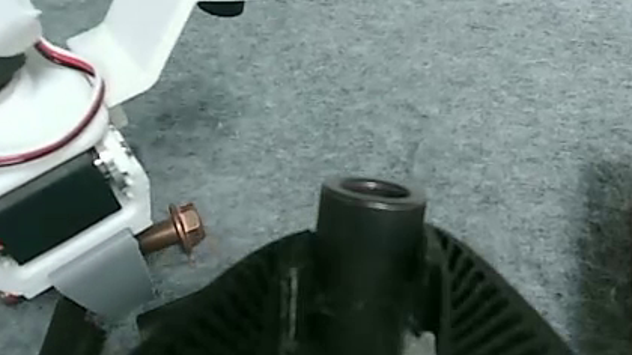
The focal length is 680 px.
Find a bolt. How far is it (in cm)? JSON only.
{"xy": [184, 229], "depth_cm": 24.8}
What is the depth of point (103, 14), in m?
0.41
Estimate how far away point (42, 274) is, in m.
0.18
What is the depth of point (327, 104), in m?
0.34
